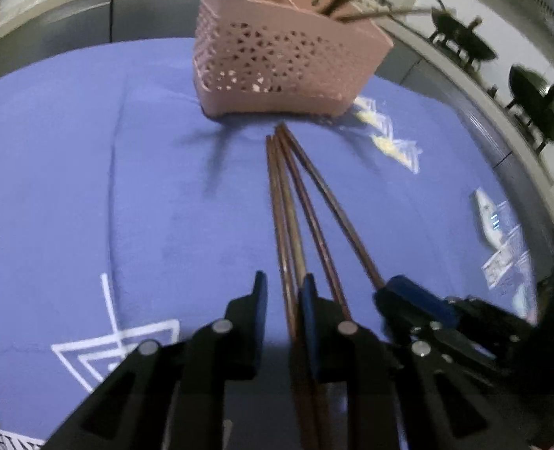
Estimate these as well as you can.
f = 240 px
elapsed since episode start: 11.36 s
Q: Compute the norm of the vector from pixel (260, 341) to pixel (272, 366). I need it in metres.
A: 0.050 m
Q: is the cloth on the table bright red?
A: No, the cloth is blue.
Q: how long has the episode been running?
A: The episode has been running for 11.36 s.
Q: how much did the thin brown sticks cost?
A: I can't tell the price of the sticks from the photo.
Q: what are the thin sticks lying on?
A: the blue cloth
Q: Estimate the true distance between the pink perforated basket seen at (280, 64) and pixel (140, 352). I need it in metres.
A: 0.190 m
